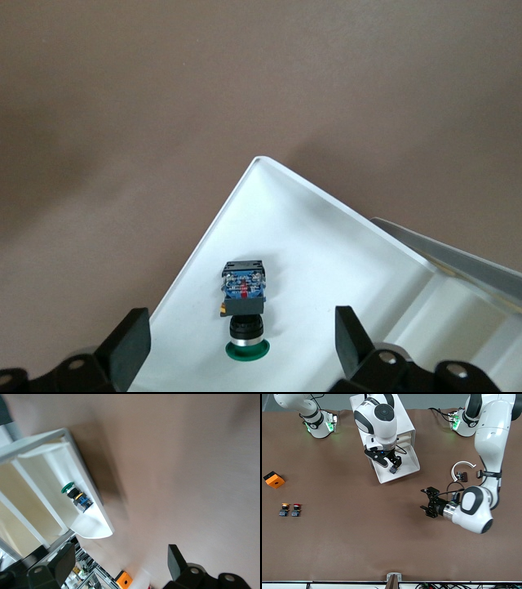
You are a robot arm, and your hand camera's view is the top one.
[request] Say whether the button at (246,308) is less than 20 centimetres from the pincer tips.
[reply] yes
